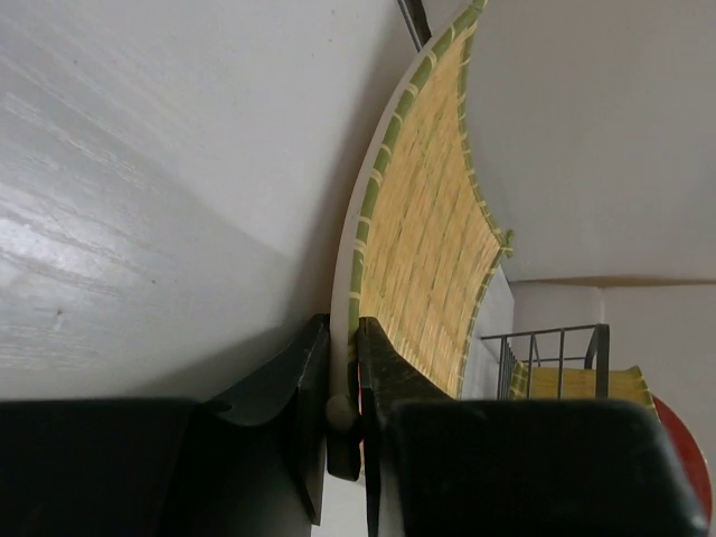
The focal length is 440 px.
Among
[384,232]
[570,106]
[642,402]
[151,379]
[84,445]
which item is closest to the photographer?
[84,445]

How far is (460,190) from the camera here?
269 millimetres

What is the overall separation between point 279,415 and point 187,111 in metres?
0.065

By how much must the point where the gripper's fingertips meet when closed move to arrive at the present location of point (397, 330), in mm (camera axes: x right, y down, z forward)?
(23, 9, 54)

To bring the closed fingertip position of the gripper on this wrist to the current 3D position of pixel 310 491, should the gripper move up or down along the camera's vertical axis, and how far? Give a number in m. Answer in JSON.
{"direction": "down", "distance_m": 0.030}

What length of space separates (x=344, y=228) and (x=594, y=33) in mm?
229

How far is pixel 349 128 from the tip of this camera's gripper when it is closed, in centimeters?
6.8

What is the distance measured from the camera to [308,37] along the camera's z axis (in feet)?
0.421

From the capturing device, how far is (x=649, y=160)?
382 millimetres

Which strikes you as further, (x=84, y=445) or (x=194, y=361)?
(x=194, y=361)

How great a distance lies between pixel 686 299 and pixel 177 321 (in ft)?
2.716

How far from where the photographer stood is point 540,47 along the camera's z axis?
27.6cm

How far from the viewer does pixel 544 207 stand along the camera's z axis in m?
0.489

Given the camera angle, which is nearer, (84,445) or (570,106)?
(84,445)

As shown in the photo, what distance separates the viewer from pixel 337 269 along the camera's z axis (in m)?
0.136

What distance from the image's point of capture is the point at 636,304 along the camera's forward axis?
0.729 metres

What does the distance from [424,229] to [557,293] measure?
2.125ft

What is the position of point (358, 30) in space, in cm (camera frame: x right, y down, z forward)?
(-0.1, -8.8, 15.6)

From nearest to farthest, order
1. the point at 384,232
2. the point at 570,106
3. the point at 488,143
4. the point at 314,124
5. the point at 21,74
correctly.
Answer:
1. the point at 21,74
2. the point at 314,124
3. the point at 384,232
4. the point at 570,106
5. the point at 488,143

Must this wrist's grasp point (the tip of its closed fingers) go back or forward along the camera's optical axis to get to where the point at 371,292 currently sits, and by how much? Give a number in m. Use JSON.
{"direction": "forward", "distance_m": 0.022}

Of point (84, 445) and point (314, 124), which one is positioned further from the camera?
point (314, 124)

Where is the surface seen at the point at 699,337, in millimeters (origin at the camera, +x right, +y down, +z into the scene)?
(530, 97, 678)

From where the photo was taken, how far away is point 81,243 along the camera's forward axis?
0.071 m

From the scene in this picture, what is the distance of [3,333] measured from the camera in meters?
0.062

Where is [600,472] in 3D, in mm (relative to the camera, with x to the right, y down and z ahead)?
(17, 14, 30)

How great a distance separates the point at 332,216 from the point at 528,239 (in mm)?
498

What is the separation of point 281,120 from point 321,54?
33 millimetres
